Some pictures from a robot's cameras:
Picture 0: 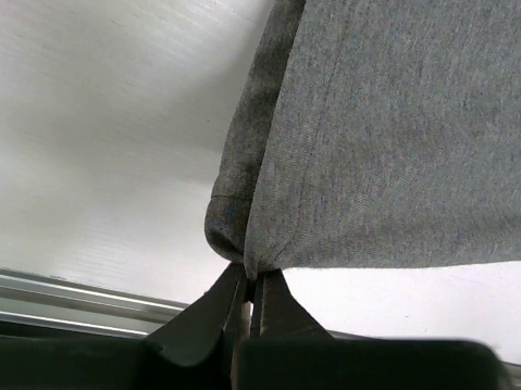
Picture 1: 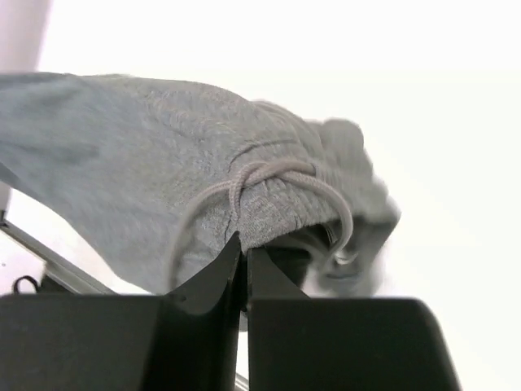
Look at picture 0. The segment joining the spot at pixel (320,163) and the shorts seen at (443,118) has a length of 6 cm.
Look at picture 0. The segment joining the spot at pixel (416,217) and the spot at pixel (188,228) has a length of 12 cm.
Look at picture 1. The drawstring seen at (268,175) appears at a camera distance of 14 cm.
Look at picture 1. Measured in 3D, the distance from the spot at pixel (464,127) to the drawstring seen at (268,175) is 32 cm.
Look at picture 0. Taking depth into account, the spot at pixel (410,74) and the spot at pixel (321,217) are 7 cm apart.
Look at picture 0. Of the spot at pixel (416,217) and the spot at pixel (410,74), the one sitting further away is the spot at pixel (416,217).
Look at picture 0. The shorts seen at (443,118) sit 18 cm from the camera.
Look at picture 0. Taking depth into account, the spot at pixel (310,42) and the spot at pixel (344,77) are 2 cm apart.
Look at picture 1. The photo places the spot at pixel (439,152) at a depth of 37 cm.
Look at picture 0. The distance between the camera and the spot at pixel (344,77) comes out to 16 cm.
